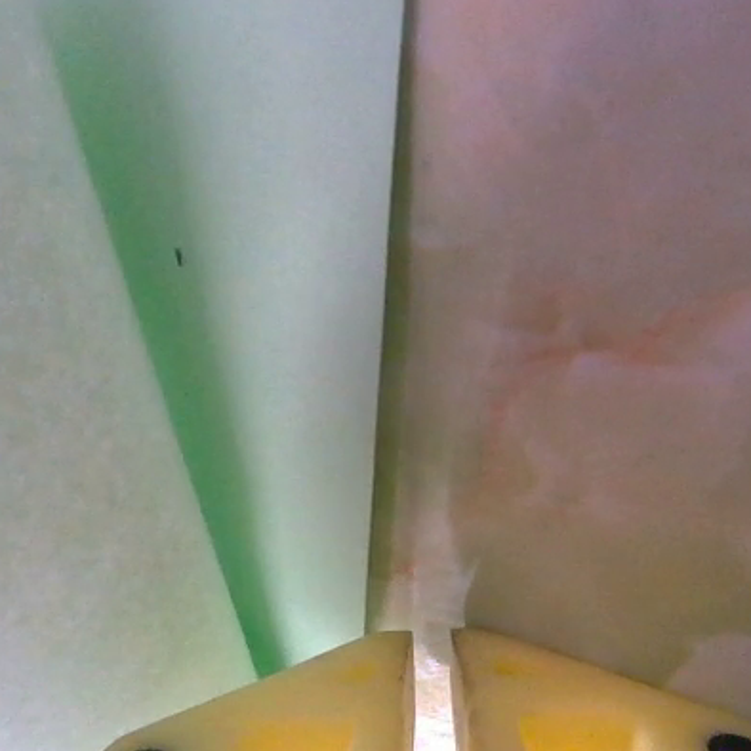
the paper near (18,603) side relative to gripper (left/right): Left.
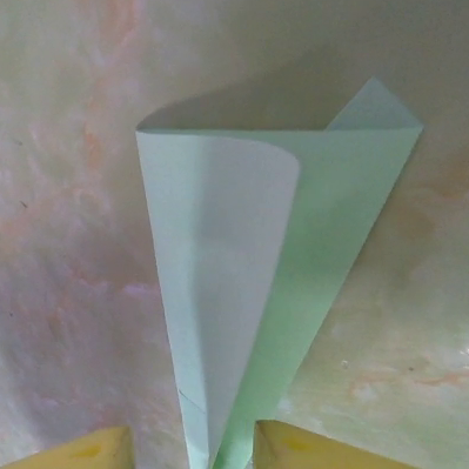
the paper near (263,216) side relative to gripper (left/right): Right.
